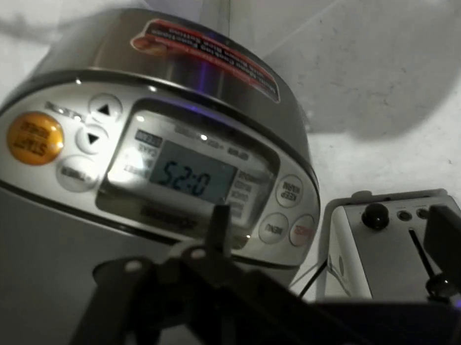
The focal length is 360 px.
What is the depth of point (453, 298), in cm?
34.1
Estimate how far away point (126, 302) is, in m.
0.09
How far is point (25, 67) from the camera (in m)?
0.32
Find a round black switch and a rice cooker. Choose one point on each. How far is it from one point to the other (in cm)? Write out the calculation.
Round black switch: pixel (376, 211), depth ≈ 40.6 cm
Rice cooker: pixel (145, 132), depth ≈ 18.1 cm
Gap in the image plane ≈ 19.8 cm
Depth gap = 40.6 - 18.1 = 22.5 cm
Total distance = √(gap in the image plane² + depth gap²) = √(19.8² + 22.5²) = 30.0 cm
